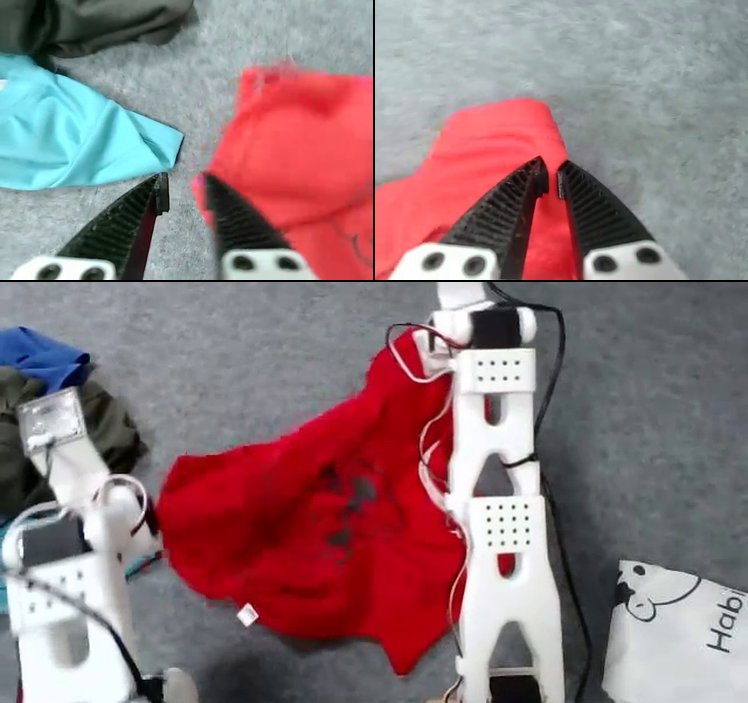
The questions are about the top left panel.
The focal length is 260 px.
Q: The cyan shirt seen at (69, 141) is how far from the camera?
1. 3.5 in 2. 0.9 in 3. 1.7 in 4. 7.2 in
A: 4
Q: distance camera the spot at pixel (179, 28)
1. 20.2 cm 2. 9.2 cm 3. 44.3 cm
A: 1
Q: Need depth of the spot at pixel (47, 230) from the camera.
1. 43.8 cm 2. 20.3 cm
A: 2
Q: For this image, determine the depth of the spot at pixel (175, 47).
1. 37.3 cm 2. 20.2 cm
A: 2
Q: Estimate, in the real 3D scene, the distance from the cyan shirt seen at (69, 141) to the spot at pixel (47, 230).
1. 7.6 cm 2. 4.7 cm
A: 1
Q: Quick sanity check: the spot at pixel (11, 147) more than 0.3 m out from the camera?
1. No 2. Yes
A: 1
